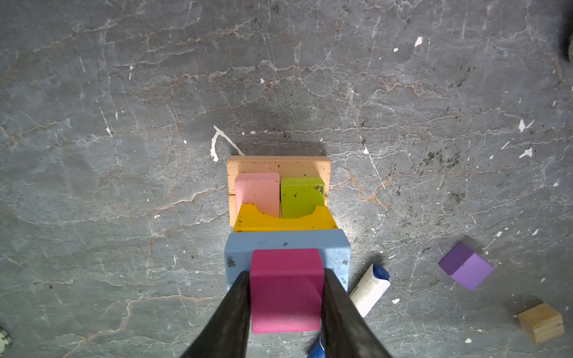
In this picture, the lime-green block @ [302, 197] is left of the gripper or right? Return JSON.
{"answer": "right"}

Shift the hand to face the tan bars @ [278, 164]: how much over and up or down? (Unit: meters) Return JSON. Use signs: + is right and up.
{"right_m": -0.004, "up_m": 0.026}

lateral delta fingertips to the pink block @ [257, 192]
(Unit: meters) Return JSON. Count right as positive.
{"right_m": -0.017}

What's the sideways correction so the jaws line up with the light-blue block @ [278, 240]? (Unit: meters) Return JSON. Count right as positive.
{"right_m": -0.003}

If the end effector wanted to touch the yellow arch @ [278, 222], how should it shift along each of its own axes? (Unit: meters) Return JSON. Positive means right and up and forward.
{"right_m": -0.003, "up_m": 0.012, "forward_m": 0.028}

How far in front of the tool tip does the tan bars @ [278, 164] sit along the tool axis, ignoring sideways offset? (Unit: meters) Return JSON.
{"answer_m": 0.069}

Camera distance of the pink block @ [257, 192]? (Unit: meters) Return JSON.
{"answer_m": 0.132}

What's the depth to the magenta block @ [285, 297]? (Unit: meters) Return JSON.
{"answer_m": 0.082}

